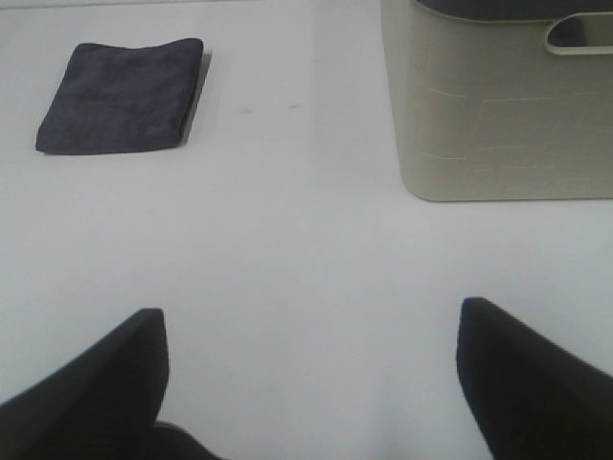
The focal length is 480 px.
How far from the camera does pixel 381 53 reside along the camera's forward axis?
0.567m

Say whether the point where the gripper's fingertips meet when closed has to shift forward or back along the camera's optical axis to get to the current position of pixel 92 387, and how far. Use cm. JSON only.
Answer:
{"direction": "back", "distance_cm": 3.6}

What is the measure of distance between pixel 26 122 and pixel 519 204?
0.512m

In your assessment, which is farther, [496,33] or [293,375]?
[293,375]

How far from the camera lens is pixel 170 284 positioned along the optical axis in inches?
15.58

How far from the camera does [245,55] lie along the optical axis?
579 millimetres

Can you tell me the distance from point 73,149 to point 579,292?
1.557ft

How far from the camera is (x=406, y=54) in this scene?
34.2cm

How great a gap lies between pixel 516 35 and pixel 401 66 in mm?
105

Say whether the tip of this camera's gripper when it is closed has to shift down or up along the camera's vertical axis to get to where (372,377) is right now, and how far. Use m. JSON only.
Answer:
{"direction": "down", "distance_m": 0.084}

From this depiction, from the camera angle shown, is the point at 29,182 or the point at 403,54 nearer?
the point at 403,54

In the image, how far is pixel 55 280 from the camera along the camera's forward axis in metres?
0.405

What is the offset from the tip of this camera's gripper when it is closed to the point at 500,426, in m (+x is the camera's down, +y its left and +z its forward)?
(0.012, -0.039, -0.022)

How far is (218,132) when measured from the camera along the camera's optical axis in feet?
1.645

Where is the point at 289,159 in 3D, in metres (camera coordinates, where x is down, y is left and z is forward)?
(-0.053, 0.017, 0.472)

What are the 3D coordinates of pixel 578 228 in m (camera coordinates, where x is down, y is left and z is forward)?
(0.013, -0.226, 0.403)

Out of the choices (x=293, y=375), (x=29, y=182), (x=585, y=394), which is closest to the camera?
(x=585, y=394)

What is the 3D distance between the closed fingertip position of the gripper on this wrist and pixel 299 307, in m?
0.259

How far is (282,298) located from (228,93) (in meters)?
0.265

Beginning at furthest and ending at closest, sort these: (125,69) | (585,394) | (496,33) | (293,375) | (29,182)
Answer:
(125,69), (29,182), (293,375), (496,33), (585,394)

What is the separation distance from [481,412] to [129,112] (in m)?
0.478

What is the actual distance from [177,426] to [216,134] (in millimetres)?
284

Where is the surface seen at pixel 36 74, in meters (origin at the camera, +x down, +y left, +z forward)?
(-0.167, 0.323, 0.579)

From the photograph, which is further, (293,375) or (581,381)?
(293,375)

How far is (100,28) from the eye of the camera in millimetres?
632

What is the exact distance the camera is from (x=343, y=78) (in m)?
0.543

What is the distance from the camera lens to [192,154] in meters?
0.484
